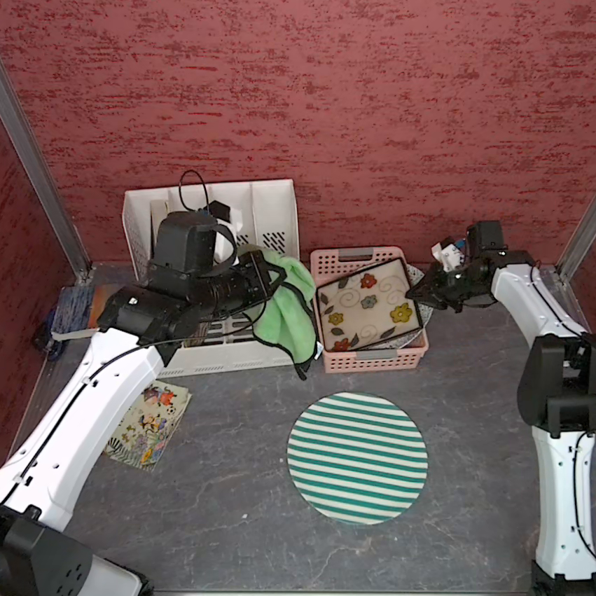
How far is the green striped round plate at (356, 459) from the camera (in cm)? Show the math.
Real size ≈ 26.3 cm
Edge pixels: (284, 459), (429, 459)
Size in the image = 429 - 284 = 145 px
Focal length ≈ 510 px
Distance from the camera = focal length * real size / size in the image = 510 * 26.3 / 145 = 92.5 cm
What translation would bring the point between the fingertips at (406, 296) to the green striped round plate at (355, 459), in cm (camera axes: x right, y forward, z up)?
-11.9, -12.4, -30.0
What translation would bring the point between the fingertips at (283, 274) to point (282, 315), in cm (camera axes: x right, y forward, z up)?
-0.3, 2.3, -6.1
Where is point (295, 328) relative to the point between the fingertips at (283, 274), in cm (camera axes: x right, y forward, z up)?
1.7, 2.5, -8.0
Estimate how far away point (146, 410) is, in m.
0.98
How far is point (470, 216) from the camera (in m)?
1.16
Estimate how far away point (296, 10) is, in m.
0.82
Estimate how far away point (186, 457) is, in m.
0.93
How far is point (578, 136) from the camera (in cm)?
100.1
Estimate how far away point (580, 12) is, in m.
0.83
